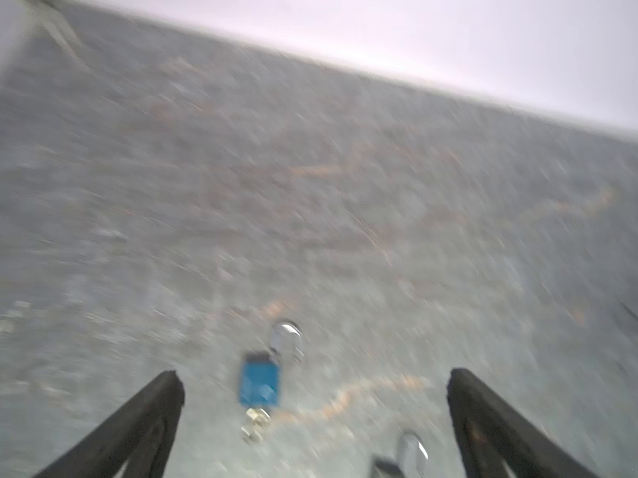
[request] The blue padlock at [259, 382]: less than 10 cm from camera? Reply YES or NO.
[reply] NO
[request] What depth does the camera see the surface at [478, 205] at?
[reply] Looks like 38.7 cm.
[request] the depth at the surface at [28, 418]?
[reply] I'd say 23.6 cm.
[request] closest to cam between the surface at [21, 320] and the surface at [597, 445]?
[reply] It looks like the surface at [21, 320] is nearer.
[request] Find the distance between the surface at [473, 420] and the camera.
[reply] Looks like 8.3 cm.
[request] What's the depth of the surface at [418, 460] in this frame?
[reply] Close to 27.6 cm.
